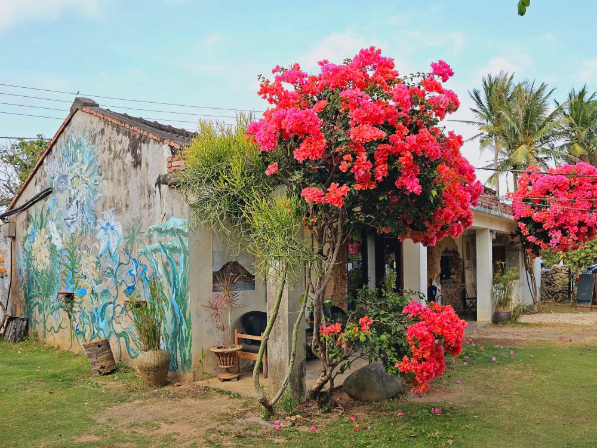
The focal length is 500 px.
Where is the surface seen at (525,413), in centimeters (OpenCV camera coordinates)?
(252, 210, 557)

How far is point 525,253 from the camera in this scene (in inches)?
637

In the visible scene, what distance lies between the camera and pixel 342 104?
4859 mm

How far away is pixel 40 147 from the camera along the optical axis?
18812mm

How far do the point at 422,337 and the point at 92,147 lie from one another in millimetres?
6671

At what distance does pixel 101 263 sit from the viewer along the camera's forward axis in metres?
8.50

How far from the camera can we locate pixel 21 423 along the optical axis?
214 inches

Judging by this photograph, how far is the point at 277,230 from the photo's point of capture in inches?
201

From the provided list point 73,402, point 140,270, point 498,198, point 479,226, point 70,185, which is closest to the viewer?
point 73,402

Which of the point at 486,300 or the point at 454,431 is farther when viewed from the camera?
the point at 486,300

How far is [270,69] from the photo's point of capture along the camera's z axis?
17.7 feet

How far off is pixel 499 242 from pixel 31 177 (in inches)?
541

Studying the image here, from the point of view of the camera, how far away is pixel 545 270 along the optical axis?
66.9 ft

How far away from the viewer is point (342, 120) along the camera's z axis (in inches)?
196

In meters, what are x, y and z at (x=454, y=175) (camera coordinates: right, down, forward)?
(1.61, -0.50, 5.16)

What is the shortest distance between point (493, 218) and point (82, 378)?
10.9 m

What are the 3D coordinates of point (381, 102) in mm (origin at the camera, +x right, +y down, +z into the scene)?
(799, -1166, 4801)

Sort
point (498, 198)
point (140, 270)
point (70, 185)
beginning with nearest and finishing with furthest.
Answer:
point (140, 270)
point (70, 185)
point (498, 198)

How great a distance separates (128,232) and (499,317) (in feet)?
31.8

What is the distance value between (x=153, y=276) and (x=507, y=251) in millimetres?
12663

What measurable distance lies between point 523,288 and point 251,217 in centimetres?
1339

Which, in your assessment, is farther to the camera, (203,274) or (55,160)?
(55,160)

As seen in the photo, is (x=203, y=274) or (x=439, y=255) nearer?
(x=203, y=274)
